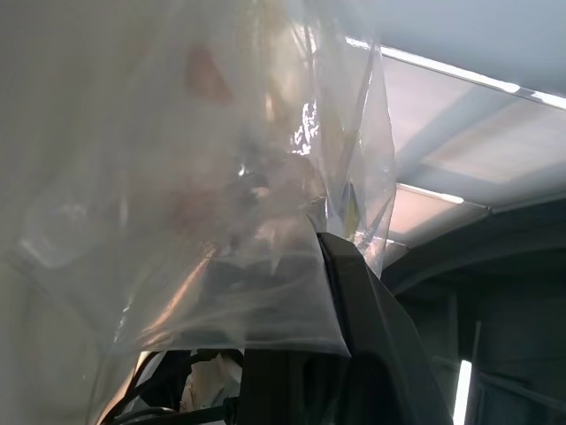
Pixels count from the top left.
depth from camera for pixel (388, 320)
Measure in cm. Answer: That's 6.5 centimetres.
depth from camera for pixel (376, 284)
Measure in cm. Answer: Depth: 7.1 centimetres.
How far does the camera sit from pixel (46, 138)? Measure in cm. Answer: Maybe 15.7 centimetres.
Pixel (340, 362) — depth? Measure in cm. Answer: Around 6.5 centimetres.
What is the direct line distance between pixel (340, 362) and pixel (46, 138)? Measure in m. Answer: Somewhere around 0.163 metres.
